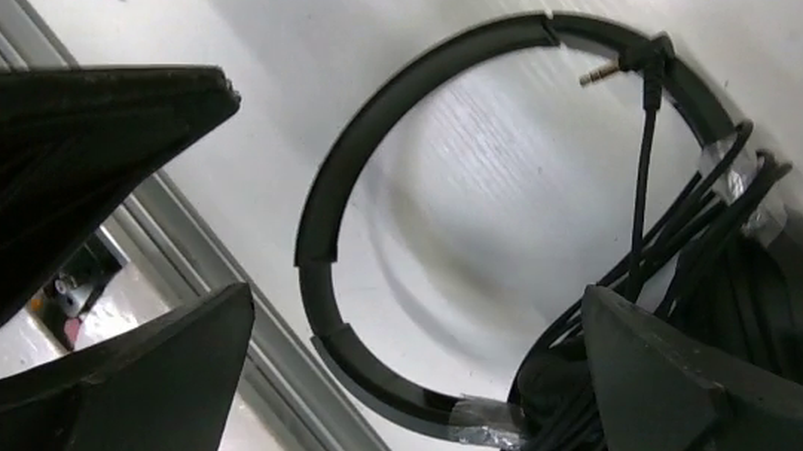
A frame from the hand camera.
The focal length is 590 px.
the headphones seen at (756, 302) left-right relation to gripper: right
